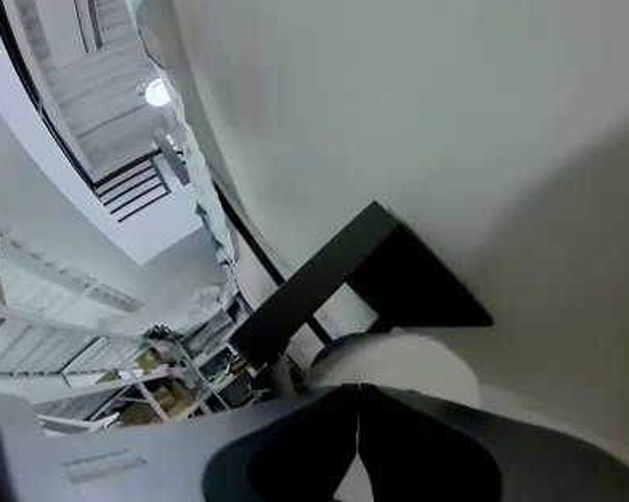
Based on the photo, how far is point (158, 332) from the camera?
8.347ft

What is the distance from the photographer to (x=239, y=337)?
0.103 m

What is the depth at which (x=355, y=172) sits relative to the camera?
0.438 feet

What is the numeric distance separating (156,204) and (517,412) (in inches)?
127.10

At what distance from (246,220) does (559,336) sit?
84.7cm

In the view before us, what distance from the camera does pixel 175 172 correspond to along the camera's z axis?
9.799 ft

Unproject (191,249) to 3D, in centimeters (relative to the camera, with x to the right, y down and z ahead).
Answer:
(-141.9, -2.8, 275.3)

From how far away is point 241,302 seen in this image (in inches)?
93.41

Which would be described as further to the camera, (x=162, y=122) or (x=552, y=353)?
(x=162, y=122)

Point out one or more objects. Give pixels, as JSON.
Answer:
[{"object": "white toilet paper roll", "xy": [403, 368]}]

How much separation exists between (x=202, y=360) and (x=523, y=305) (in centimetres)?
351.0

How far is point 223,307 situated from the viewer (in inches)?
121.02

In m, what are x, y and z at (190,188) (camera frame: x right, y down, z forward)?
(-1.456, -0.726, 2.744)

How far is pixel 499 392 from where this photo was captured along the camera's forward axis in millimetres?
140

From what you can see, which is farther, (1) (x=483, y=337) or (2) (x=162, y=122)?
(2) (x=162, y=122)

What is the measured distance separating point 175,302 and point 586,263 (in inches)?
148.63

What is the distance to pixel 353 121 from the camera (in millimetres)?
107

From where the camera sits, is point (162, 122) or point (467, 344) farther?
point (162, 122)
